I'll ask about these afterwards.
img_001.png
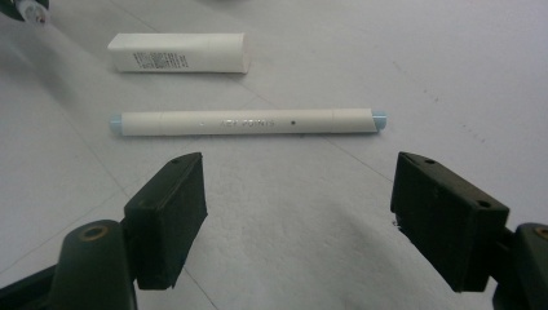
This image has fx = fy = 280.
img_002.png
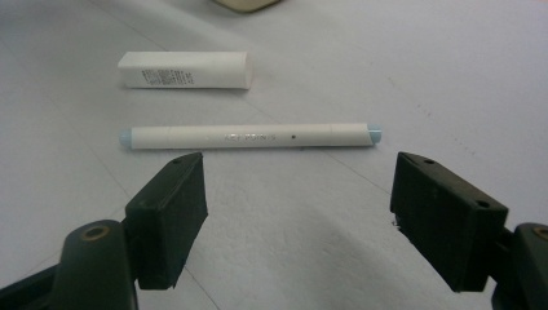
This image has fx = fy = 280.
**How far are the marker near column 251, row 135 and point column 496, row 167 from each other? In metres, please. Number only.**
0.136

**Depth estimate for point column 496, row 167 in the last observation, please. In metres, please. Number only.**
0.153

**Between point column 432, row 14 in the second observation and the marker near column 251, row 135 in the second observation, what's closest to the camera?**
marker near column 251, row 135 in the second observation

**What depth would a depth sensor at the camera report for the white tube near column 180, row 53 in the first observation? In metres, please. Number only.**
0.175

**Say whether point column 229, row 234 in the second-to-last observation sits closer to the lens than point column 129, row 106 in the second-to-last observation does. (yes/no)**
Yes

